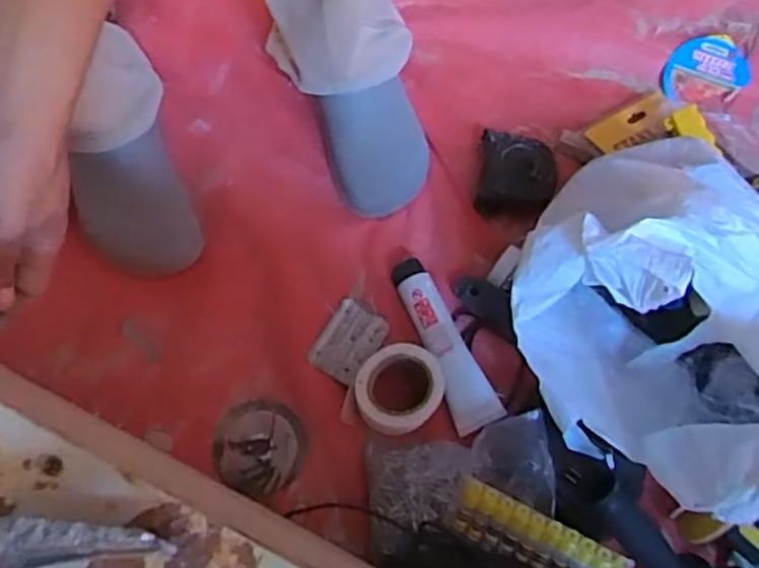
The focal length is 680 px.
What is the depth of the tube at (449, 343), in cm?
66.8
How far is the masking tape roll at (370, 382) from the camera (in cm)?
64.2
